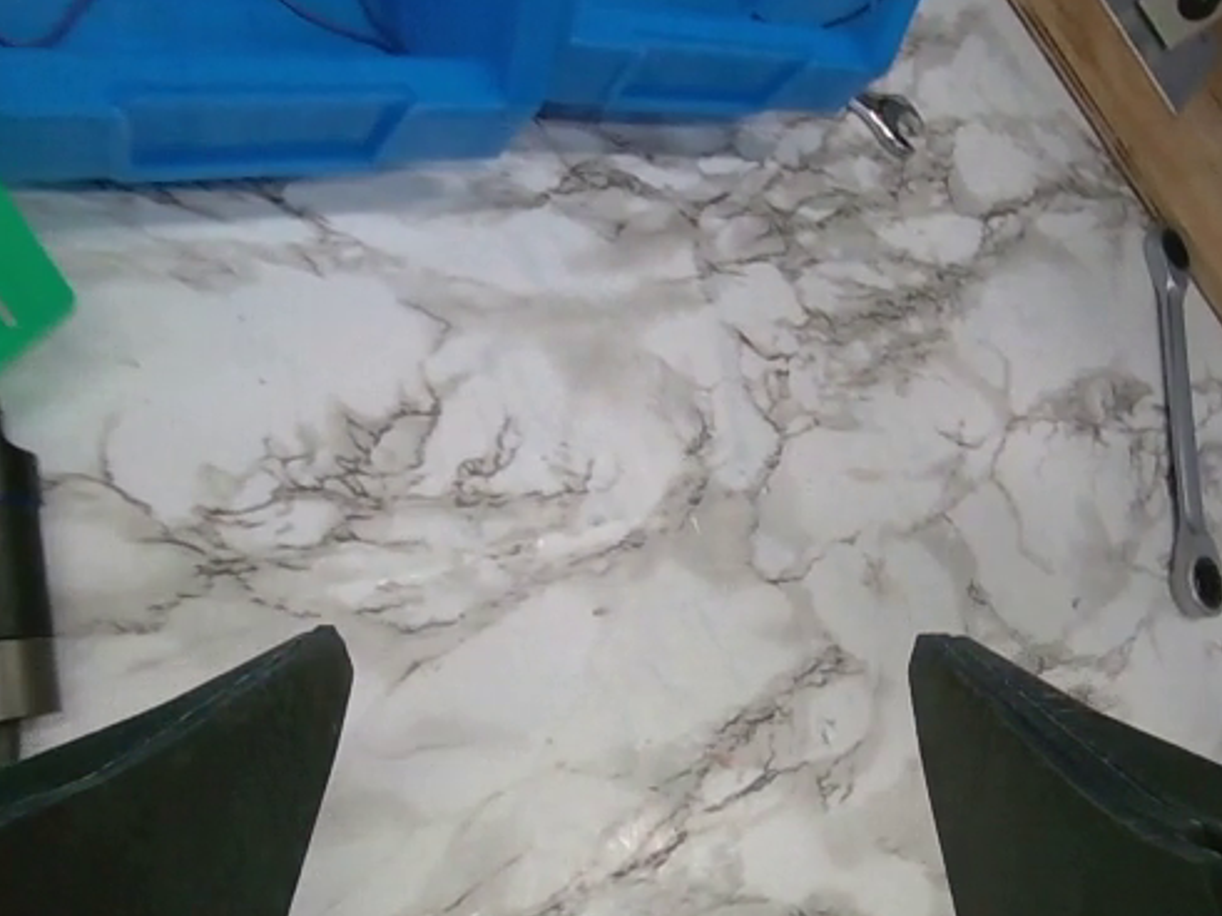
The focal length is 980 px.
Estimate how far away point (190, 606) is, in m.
0.257
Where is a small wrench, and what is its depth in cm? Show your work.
Pixel: (1198, 568)
Edges: (1158, 227), (1201, 616)
Apparent span = √((1201 − 1158)² + (616 − 227)²) = 391 px
Actual span ≈ 22.6 cm
Depth = focal length × actual span ÷ apparent span = 980 × 22.6 ÷ 391 = 56.6 cm
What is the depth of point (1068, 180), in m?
0.533
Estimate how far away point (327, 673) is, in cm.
13.6
